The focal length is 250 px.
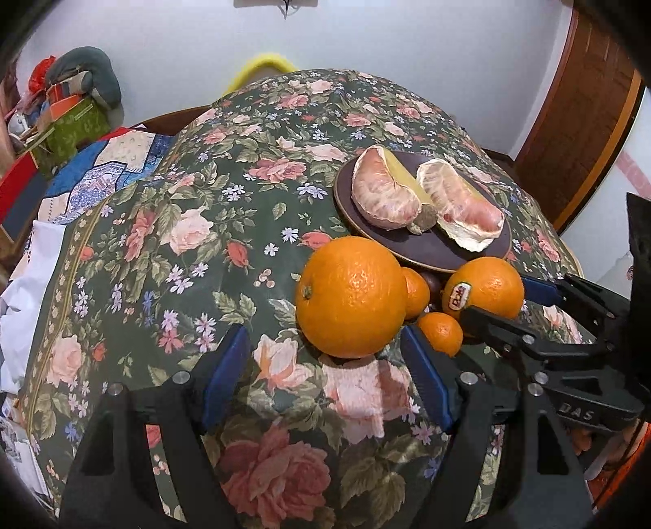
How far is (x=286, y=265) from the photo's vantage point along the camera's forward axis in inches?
6.99

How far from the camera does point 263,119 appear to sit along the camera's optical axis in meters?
0.39

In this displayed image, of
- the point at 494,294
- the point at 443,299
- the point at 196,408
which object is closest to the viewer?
the point at 196,408

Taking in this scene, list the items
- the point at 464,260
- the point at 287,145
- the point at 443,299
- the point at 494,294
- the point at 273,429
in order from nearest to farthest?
the point at 273,429
the point at 494,294
the point at 443,299
the point at 464,260
the point at 287,145

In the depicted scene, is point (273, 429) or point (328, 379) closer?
point (273, 429)

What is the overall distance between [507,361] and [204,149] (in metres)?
0.47

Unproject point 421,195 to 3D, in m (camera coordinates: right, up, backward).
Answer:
(0.084, 0.059, -0.203)

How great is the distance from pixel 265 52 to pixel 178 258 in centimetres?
134.4

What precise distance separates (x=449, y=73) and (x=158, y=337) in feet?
6.09

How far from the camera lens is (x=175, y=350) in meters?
0.12

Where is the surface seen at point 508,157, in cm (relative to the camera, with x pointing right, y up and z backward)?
(173.3, 99.9, -175.9)

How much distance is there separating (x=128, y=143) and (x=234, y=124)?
1.680ft

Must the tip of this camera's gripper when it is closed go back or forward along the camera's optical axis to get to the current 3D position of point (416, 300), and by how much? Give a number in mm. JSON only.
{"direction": "forward", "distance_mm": 22}

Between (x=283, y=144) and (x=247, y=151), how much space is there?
0.219ft

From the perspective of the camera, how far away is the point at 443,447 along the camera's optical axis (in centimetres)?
10.7

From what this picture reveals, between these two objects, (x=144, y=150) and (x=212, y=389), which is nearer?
(x=212, y=389)

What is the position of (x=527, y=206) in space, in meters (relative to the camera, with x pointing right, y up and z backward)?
(0.335, 0.094, -0.310)

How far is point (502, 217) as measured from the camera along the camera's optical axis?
6.95 inches

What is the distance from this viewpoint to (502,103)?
130.0cm

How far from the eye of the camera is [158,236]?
166mm

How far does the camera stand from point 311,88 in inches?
17.25

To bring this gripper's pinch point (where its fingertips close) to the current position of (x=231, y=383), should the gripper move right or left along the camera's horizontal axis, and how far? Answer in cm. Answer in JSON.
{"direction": "left", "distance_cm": 3.6}

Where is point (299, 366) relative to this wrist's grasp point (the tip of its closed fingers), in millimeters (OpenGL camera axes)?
(-15, -25, -6)

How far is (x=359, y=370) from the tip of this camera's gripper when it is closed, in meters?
0.04

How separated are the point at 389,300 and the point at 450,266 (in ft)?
0.33

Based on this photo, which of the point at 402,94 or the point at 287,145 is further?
the point at 402,94

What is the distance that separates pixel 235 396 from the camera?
11.4cm
